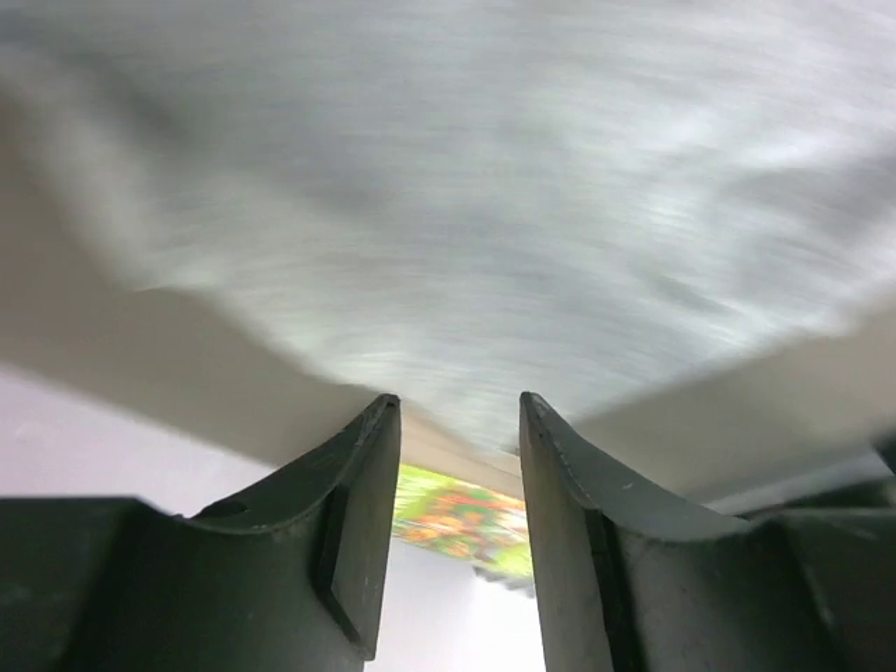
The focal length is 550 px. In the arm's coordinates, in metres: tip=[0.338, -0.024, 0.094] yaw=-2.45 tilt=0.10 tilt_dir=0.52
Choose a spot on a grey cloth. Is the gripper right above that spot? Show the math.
Grey cloth: at (462, 203)
Where the gripper would land: (482, 224)
Gap right in the picture ≈ -0.007 m
Gap up in the picture ≈ 0.009 m
Picture right, in the arm's axes = (cos(yaw), sin(yaw)) = (cos(-2.45), sin(-2.45)) = (-0.770, -0.638)
Picture up, in the arm's axes = (-sin(yaw), cos(yaw)) = (0.638, -0.770)
Move = gap right × picture right + gap up × picture up = -0.007 × (-0.770, -0.638) + 0.009 × (0.638, -0.770) = (0.011, -0.002) m
New position = tip + move = (0.338, -0.024) + (0.011, -0.002) = (0.349, -0.026) m
Distance to move = √(0.011² + (-0.002)²) = 0.011 m
Lined up (within 0.02 m)? 0.011 < 0.02, so yes
